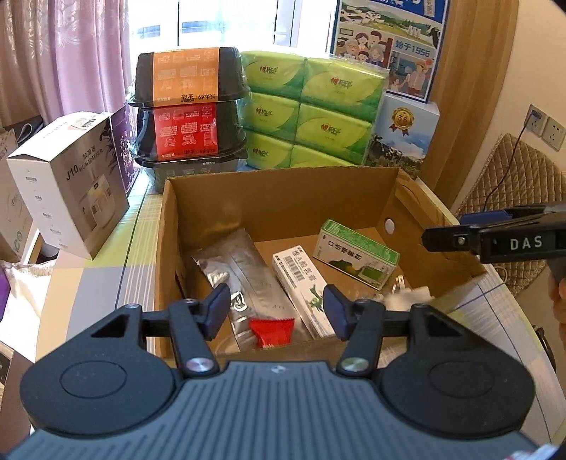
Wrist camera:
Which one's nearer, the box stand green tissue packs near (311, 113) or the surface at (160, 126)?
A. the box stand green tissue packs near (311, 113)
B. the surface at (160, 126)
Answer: B
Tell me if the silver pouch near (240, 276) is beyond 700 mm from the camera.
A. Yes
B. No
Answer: B
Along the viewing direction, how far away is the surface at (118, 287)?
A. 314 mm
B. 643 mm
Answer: A
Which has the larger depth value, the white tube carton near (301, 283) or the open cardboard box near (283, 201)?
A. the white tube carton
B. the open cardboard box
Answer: B
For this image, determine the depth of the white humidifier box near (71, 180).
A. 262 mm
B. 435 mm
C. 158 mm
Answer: A
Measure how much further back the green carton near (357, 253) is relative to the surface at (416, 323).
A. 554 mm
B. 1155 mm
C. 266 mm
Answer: C
